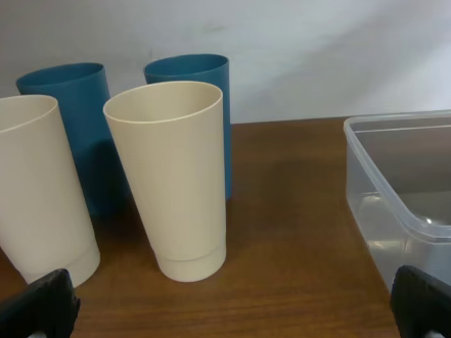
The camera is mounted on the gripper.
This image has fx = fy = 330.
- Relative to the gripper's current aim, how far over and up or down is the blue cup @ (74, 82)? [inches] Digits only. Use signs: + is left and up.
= (+6.3, +0.2)
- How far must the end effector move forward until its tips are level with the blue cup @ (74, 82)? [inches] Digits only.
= 10.1
